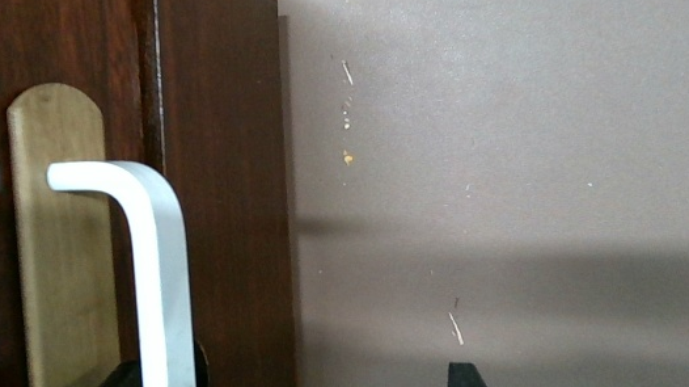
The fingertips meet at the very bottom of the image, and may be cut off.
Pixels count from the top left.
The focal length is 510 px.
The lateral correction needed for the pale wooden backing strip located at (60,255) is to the left.
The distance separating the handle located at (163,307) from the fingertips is 0.06 metres.
